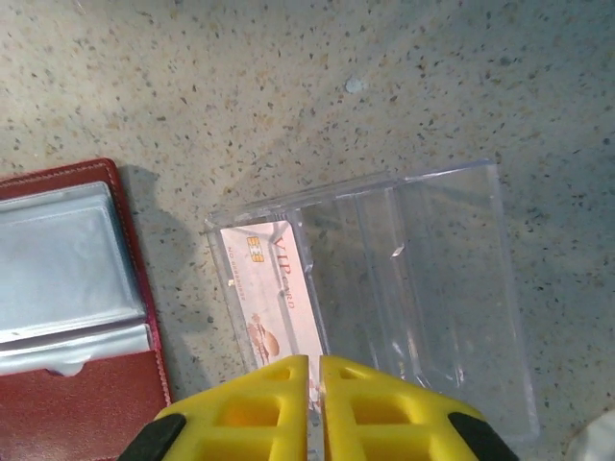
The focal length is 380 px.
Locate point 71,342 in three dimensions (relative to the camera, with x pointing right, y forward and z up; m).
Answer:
(-0.123, 0.193, -0.056)

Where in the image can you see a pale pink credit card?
(264, 279)

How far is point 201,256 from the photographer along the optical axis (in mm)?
193

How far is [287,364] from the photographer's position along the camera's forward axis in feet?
0.273

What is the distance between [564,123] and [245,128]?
0.153 meters

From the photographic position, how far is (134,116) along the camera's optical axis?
183 mm

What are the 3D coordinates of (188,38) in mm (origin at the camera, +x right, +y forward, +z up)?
(-57, 177, 93)

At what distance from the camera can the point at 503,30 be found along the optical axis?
173 millimetres

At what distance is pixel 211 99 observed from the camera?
0.181m

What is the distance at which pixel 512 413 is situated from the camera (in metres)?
0.200

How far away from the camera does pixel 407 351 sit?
0.197m

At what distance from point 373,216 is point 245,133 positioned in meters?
0.075

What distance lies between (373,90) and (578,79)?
0.096 metres

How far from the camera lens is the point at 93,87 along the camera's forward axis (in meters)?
0.181

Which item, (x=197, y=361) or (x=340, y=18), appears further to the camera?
(x=197, y=361)

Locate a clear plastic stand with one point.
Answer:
(423, 279)

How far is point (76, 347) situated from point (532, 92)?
260 mm

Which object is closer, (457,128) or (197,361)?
(457,128)
